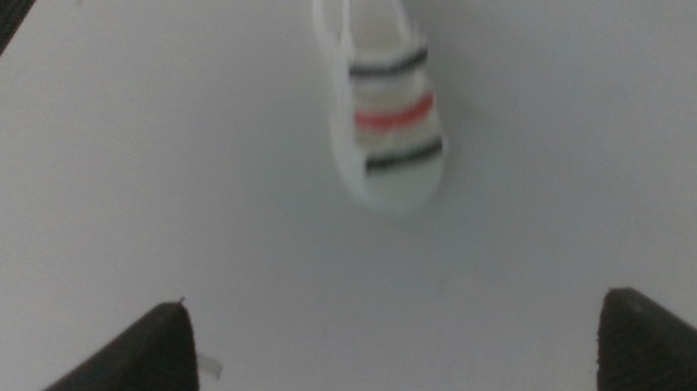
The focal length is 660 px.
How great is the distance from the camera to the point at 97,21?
1.084 ft

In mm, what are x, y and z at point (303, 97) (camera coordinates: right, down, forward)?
(-23, -51, 344)

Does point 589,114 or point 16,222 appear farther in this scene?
point 589,114

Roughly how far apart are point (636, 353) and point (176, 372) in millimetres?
72

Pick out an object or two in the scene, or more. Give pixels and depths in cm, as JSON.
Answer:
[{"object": "shoe", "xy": [380, 85], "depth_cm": 33.5}]

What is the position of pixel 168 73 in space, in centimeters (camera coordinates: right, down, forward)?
(-8.9, -6.1, 33.4)

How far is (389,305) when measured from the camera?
35.0 cm

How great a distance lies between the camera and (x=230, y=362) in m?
0.337

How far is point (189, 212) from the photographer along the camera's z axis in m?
0.335

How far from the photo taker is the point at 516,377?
0.358m

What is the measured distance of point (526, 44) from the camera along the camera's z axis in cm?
36.1

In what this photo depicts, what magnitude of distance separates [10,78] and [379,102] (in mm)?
175

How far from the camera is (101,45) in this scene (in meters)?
0.330

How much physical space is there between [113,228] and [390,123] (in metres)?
0.144

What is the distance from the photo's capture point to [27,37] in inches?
12.79

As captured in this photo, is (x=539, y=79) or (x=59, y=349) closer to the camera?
(x=59, y=349)

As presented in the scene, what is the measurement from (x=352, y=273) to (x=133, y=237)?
4.33 inches
